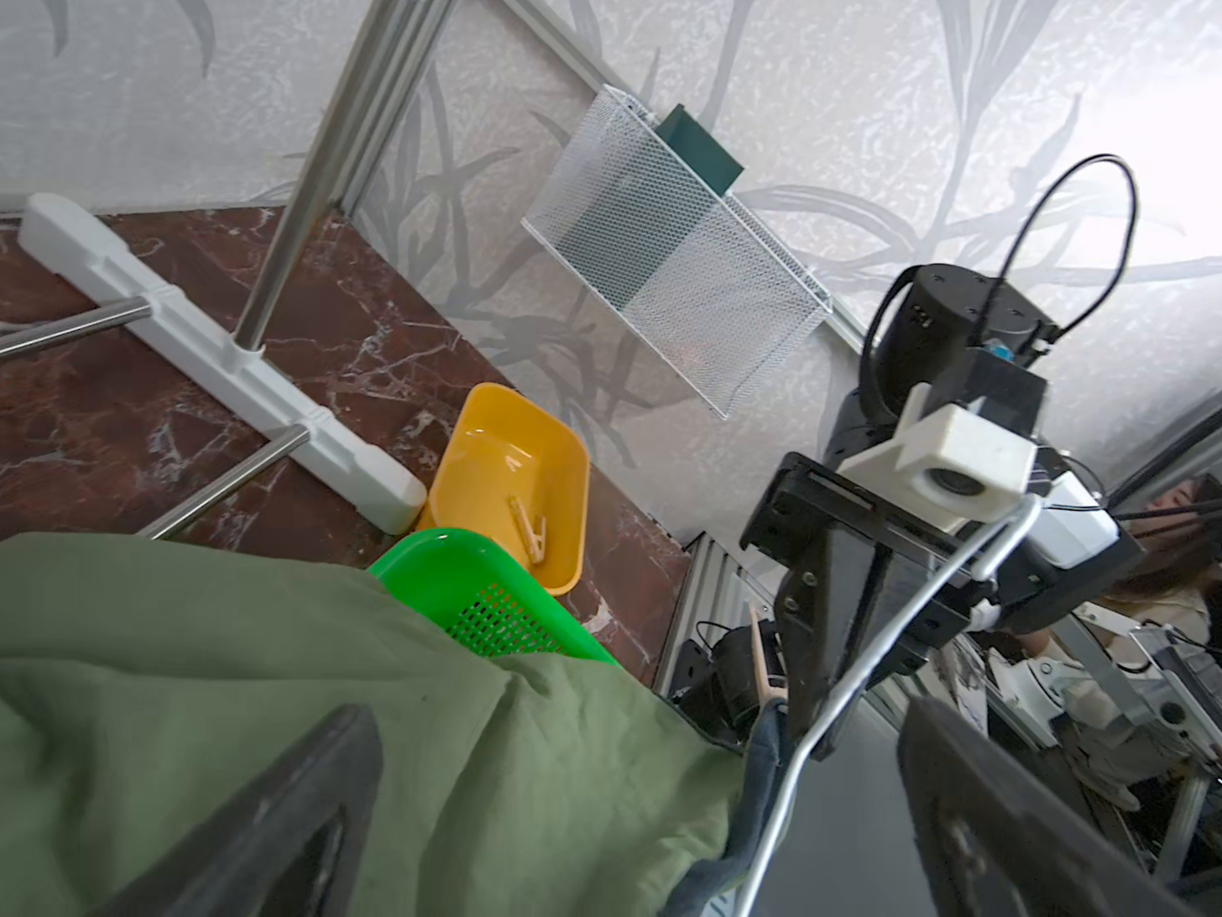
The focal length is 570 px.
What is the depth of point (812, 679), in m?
0.217
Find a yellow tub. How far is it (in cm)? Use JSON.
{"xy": [516, 453], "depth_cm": 70.6}
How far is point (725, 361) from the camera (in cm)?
69.5
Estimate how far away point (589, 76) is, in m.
0.700
